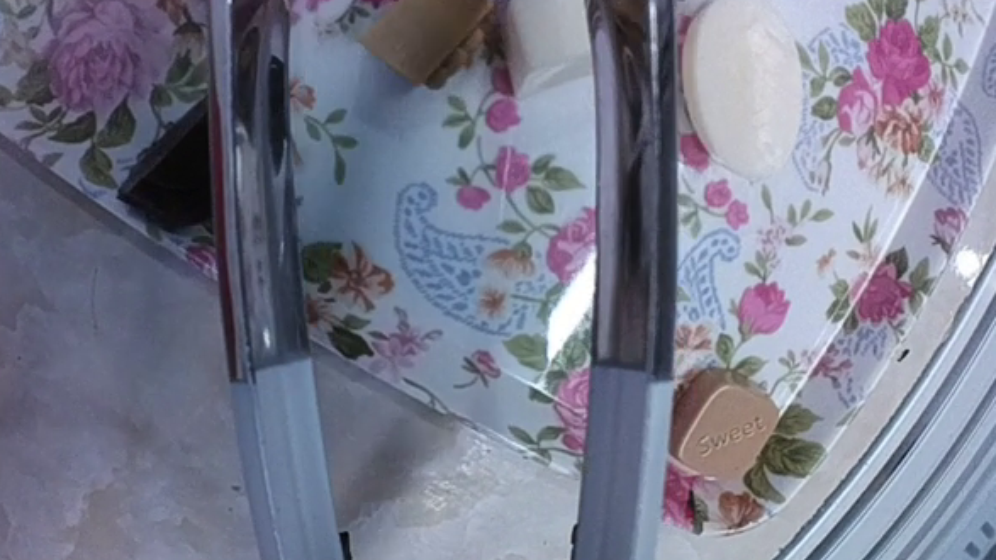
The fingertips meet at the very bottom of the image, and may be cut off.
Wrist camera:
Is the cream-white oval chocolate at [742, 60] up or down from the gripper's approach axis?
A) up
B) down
A
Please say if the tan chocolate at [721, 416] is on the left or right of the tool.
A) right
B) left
A
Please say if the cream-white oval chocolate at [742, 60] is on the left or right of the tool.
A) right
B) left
A
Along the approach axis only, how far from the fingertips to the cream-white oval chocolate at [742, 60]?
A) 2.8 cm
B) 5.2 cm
B
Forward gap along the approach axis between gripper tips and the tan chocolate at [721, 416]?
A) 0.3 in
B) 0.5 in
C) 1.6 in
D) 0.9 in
C
